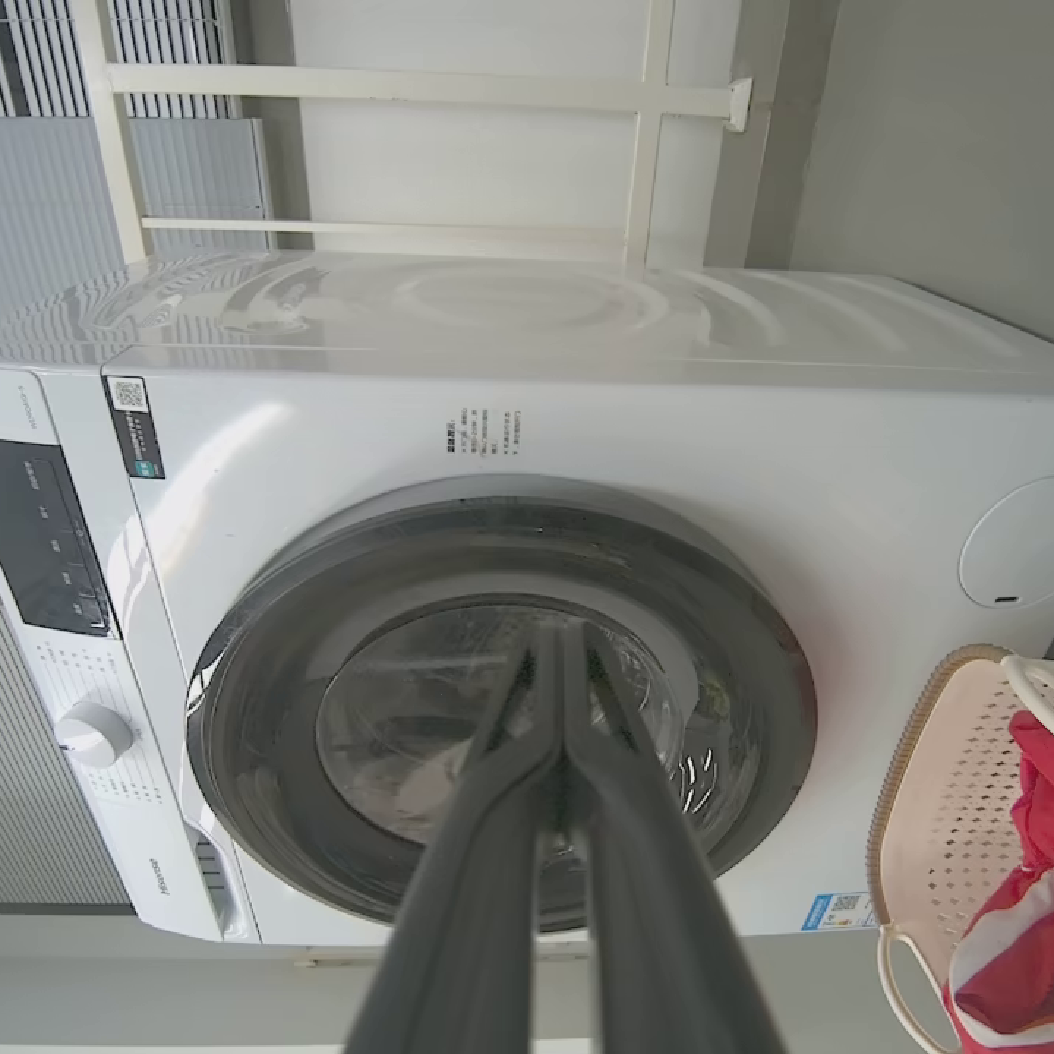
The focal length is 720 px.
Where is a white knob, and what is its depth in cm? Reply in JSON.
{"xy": [94, 737], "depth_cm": 54.4}
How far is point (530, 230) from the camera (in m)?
1.06
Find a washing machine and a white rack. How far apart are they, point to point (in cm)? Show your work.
Washing machine: pixel (322, 463), depth ≈ 42.7 cm
White rack: pixel (640, 97), depth ≈ 95.1 cm
Gap in the image plane ≈ 60.2 cm
Depth gap = 95.1 - 42.7 = 52.4 cm
Straight-line distance = √(gap in the image plane² + depth gap²) = √(60.2² + 52.4²) = 79.8 cm
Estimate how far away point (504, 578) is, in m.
0.43
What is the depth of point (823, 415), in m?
0.41
